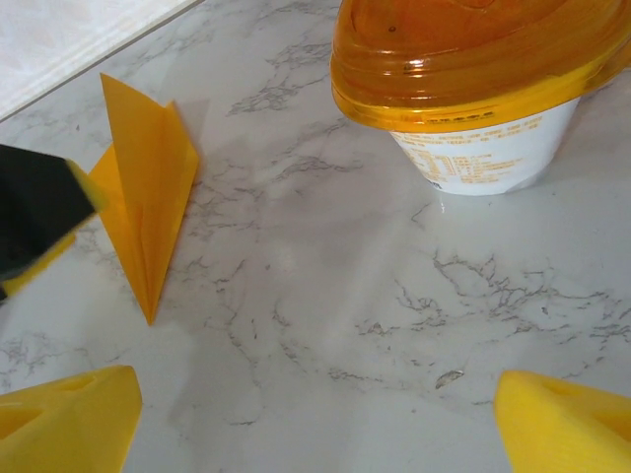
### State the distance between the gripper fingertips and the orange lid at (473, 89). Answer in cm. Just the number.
9.7

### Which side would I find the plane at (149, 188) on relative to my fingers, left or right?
left

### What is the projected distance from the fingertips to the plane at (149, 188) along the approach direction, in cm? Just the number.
23.9

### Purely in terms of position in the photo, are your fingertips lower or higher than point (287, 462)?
higher

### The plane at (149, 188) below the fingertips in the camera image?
no

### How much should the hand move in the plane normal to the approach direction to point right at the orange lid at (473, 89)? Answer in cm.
right by 4.7, up by 6.4

